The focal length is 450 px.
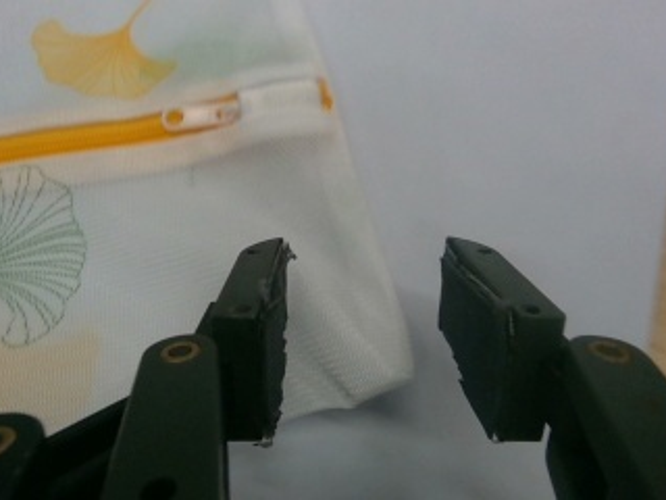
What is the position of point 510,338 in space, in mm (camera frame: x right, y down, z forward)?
(29, 15, 75)

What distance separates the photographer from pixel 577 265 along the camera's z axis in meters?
0.151

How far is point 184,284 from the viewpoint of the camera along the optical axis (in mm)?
144

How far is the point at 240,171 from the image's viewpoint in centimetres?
16.5

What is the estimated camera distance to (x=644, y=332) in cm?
14.6

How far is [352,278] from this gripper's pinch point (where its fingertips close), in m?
0.036

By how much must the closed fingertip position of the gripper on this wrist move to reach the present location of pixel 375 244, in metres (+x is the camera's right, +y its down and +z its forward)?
(0.008, -0.008, 0.047)

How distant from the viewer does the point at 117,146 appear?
0.552 feet

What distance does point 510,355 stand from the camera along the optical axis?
7.5 centimetres

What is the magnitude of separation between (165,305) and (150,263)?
1.8cm

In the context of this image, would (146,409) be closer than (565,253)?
Yes

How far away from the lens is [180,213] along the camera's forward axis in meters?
0.159

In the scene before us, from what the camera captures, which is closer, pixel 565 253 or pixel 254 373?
pixel 254 373

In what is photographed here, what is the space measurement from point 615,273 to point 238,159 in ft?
0.449

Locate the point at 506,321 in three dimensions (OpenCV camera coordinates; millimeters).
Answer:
(29, 12, 76)

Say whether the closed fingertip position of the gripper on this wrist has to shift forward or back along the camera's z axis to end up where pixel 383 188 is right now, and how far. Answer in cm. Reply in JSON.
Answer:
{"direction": "forward", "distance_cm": 5.6}

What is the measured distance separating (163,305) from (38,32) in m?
0.133

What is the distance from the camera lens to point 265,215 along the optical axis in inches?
6.22

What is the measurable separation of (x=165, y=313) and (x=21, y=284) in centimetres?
5.1

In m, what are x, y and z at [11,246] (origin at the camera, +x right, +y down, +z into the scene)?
(-0.108, -0.001, 0.150)

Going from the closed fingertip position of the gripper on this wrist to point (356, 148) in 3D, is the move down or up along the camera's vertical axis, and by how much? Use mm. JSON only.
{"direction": "up", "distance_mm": 45}

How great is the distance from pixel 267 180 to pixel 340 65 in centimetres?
5.9

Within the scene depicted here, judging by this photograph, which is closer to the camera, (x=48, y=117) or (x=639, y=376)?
(x=639, y=376)

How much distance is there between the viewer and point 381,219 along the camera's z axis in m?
0.164

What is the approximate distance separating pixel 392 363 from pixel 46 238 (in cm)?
12.2
